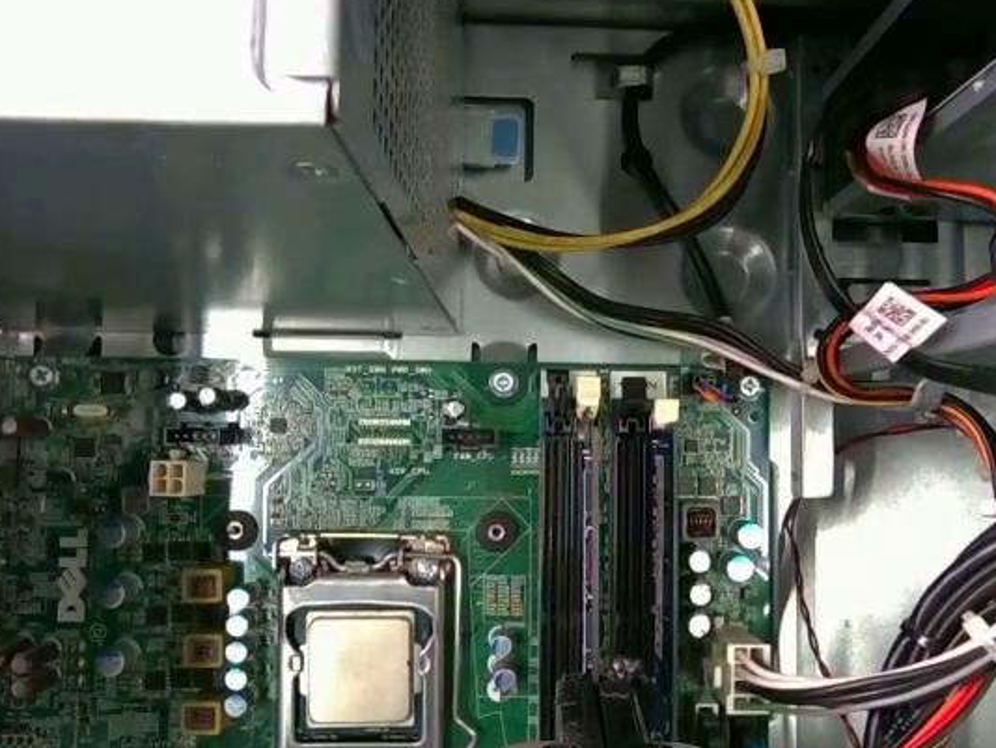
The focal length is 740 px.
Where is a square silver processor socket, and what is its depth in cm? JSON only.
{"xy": [360, 676], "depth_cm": 20.7}
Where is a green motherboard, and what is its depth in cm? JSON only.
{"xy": [137, 495], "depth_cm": 20.8}
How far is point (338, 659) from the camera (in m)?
0.207
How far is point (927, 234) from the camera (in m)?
0.229
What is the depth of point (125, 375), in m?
0.214
